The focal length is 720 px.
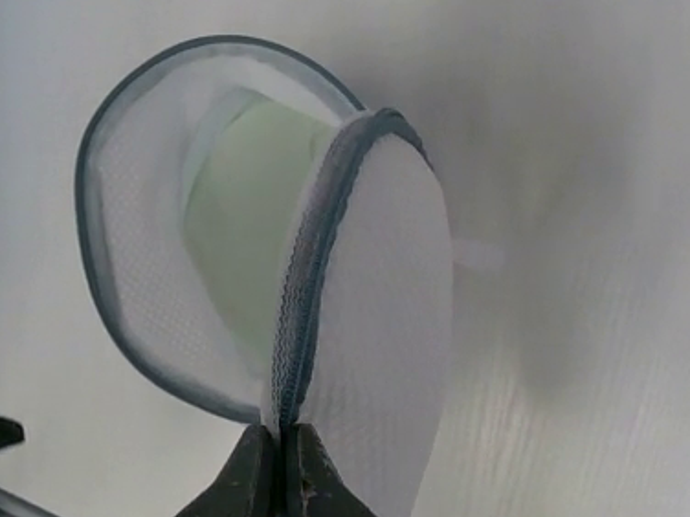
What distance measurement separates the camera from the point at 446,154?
1.306 feet

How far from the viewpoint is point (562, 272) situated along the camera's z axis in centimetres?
37.3

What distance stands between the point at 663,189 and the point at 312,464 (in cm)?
29.6

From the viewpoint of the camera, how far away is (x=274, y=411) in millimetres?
138

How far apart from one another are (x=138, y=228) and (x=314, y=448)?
0.279 m

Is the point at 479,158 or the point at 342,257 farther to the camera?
the point at 479,158

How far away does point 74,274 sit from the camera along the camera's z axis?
20.21 inches

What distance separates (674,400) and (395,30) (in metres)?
0.241

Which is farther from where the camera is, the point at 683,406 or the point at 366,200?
the point at 683,406

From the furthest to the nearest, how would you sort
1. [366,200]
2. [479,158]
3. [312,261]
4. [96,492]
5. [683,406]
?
[96,492] > [479,158] > [683,406] > [366,200] > [312,261]

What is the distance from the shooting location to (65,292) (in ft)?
1.700

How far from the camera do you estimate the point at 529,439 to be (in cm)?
38.0

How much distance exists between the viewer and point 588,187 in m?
0.367

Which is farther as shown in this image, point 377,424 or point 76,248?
point 76,248

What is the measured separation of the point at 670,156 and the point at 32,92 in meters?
0.427

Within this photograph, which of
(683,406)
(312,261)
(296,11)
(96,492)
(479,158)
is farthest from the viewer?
(96,492)

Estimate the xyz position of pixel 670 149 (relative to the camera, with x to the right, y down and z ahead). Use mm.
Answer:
(152, -50, 353)

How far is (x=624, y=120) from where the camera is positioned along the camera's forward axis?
0.361 metres

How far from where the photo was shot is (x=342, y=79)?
0.424 m

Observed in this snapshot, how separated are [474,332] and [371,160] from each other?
0.750ft

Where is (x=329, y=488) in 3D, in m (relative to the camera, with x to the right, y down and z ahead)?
(-0.002, 0.033, 0.100)

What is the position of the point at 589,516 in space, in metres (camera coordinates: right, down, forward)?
(0.127, 0.133, 0.366)

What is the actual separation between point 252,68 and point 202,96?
3.4 cm
